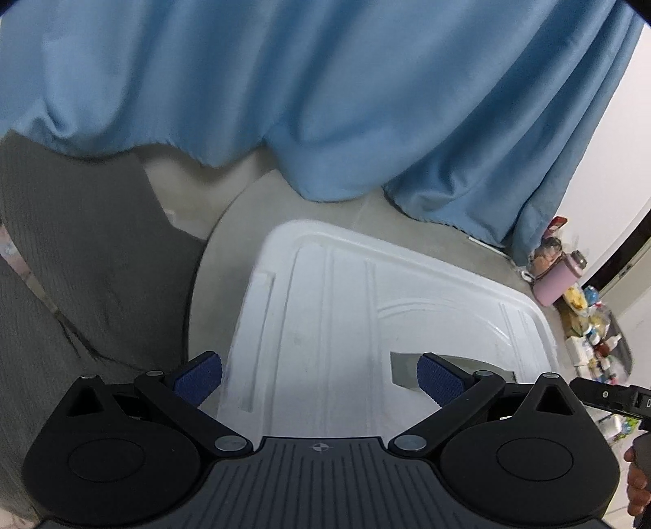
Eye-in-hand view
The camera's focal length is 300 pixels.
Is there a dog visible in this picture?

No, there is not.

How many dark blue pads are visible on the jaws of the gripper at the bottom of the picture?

There are two dark blue pads visible.

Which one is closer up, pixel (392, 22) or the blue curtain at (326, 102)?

Pixel (392, 22) is closer to the camera.

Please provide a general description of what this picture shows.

The picture shows a black gripper in front of a whitish, translucent plastic lid or tray on a grey surface, with a blue curtain behind it, dark grey fabric to the left and assorted small items to the right.

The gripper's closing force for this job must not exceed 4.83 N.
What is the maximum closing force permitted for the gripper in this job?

The maximum permitted closing force is 4.83 N.

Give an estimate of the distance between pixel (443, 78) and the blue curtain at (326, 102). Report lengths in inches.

Roughly 9.5 inches.

